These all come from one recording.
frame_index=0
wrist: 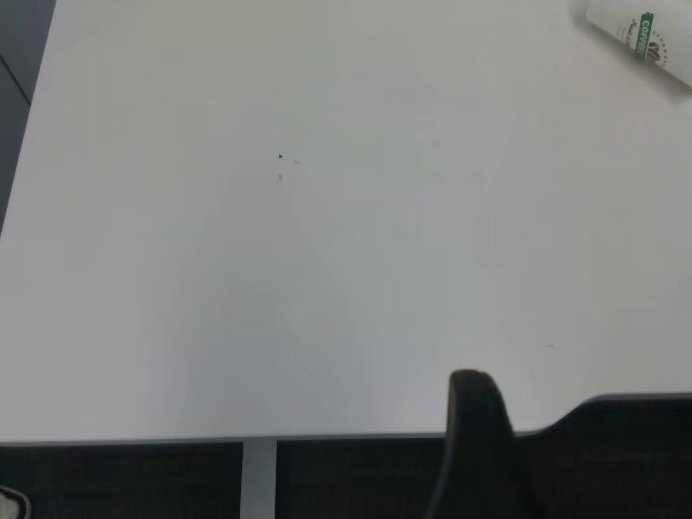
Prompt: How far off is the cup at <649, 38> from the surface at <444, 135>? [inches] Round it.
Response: 8 in.

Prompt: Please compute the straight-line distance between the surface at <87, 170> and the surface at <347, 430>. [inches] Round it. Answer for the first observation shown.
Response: 12 in.

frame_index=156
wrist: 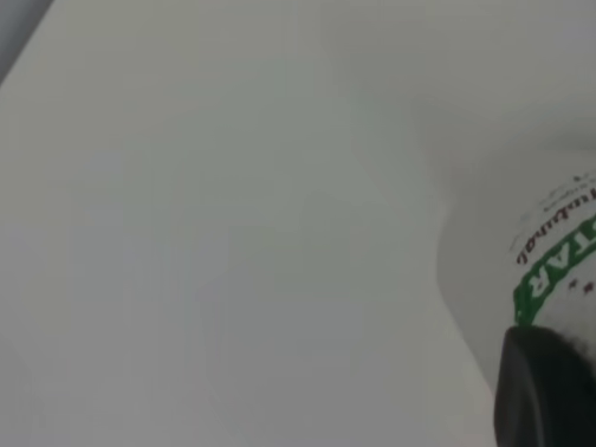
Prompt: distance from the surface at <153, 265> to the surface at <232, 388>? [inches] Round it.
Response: 3 in.

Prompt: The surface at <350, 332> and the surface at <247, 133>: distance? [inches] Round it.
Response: 4 in.

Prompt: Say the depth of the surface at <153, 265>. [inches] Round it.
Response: 14 in.

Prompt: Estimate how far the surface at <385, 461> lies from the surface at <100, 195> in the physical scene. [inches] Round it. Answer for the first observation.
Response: 37 in.

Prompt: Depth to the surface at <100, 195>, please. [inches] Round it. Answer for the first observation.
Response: 21 in.

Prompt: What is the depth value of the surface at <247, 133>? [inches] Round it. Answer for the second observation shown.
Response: 12 in.

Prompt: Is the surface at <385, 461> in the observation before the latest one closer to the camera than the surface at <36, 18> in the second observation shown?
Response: No.

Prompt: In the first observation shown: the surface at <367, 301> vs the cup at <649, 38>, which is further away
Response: The cup at <649, 38>.

